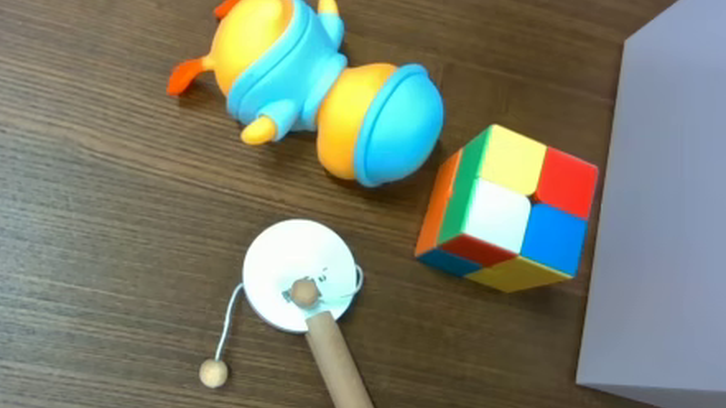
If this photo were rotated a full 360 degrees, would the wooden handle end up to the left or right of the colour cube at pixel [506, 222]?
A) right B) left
B)

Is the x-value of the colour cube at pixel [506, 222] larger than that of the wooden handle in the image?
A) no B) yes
B)

